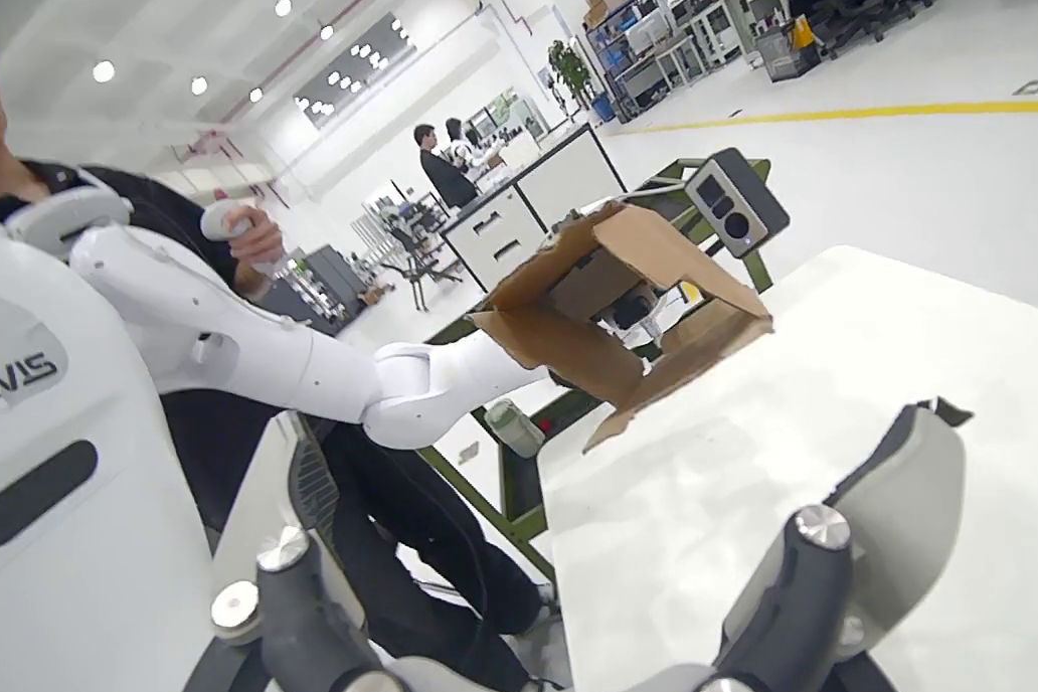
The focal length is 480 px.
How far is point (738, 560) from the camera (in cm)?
47.1
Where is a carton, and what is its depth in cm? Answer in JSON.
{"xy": [543, 311], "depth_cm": 26.9}
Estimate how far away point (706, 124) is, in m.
4.278
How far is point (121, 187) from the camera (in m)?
0.722
